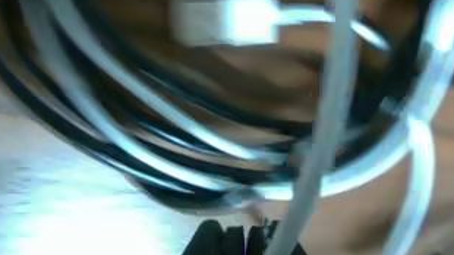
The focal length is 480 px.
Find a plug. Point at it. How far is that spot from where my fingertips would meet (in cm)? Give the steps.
Where the fingertips would meet: at (240, 248), depth ≈ 9.5 cm
Plug: at (230, 18), depth ≈ 13.2 cm
Forward = object depth - fingertip depth = 13.2 - 9.5 = 3.7 cm
Right of the fingertips ≈ -0.3 cm
Down from the fingertips ≈ -5.1 cm
Distance = √(forward² + right² + down²) = √(3.7² + (-0.3)² + (-5.1)²) = 6.3 cm
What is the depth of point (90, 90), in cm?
12.2
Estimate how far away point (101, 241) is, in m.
0.138
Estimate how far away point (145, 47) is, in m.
0.129
